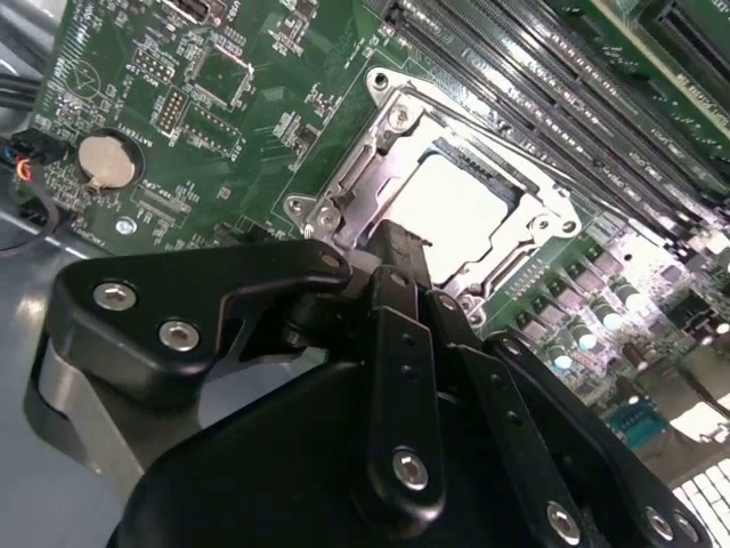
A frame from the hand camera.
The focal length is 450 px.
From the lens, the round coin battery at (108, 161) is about one hundred sixty-six millimetres away.
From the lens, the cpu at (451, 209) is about one hundred seventy-two millimetres away.
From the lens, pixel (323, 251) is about one hundred fourteen millimetres away.
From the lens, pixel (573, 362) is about two hundred twenty-two millimetres away.
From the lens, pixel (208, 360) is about seventy millimetres away.
